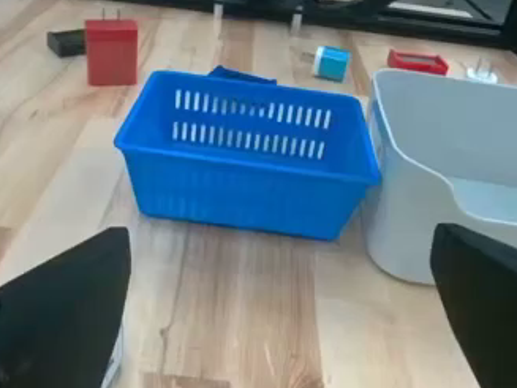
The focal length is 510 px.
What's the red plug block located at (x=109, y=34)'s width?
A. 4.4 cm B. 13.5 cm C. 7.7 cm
A
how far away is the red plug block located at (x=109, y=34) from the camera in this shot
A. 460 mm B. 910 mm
A
